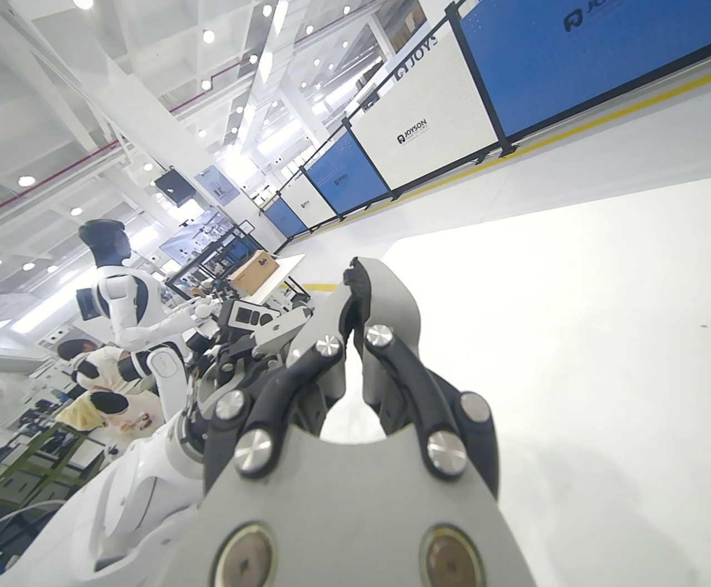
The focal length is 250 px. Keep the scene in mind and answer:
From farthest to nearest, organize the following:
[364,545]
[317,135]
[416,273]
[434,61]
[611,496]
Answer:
[317,135] → [434,61] → [416,273] → [611,496] → [364,545]

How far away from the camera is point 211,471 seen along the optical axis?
5.9 cm

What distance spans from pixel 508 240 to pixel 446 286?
0.447 ft

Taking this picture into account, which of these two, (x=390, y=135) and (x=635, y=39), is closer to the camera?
(x=635, y=39)

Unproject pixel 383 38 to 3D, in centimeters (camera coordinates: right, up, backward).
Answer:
(17.7, 436.4, -456.5)

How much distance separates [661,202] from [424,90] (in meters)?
2.456

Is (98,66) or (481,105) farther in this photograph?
(98,66)

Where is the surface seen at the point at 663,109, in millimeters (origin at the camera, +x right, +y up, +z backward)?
(1649, 942, -1398)

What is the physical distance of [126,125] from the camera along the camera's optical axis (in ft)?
9.962

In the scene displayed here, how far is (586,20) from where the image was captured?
148.0 cm

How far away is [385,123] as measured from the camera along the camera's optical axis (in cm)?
261.1

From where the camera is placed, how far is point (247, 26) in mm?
3837

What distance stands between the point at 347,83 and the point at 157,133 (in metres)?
3.857

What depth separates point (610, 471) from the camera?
0.630 ft

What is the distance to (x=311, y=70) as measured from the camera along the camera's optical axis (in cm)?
515.2

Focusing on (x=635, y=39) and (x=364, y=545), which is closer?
(x=364, y=545)

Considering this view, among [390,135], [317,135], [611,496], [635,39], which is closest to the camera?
[611,496]

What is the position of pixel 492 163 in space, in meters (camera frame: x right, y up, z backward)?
(1.090, 1.022, -2.259)

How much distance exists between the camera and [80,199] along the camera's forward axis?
4.039 m

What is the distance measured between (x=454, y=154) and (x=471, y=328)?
2.573 metres

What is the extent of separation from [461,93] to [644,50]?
1.095 metres

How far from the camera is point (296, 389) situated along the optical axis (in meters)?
0.072

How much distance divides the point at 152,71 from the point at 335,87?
3.193 metres
